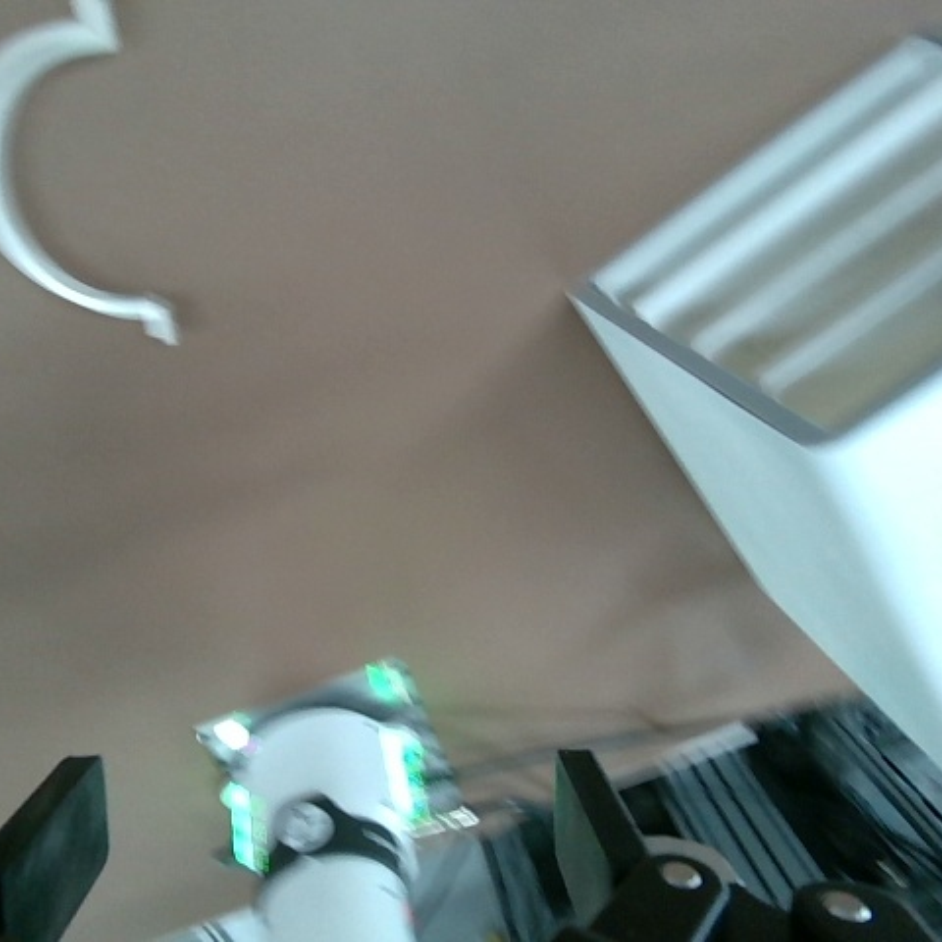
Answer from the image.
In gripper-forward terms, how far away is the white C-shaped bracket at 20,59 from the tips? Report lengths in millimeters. 285
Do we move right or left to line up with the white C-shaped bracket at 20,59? left
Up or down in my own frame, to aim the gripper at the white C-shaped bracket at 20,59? up
